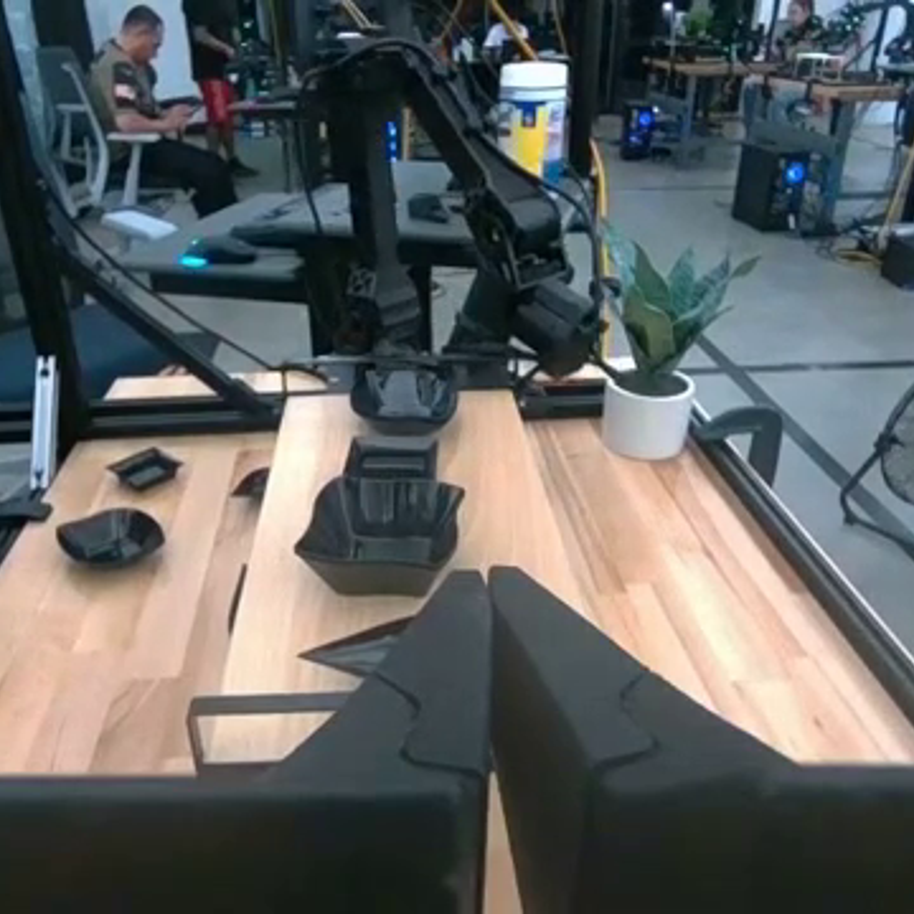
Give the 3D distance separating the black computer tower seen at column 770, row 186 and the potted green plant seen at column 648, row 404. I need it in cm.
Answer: 462.1 centimetres.
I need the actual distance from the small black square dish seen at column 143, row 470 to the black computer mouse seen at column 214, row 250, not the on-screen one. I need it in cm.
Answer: 64.0 centimetres.
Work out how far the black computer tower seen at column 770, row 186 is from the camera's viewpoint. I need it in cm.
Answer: 481.0 centimetres.
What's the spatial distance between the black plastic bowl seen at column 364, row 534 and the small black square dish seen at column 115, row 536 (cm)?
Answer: 37.1 centimetres.
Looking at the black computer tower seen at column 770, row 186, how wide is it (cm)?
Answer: 37.9 centimetres.
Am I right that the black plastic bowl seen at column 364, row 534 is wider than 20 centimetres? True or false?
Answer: False.
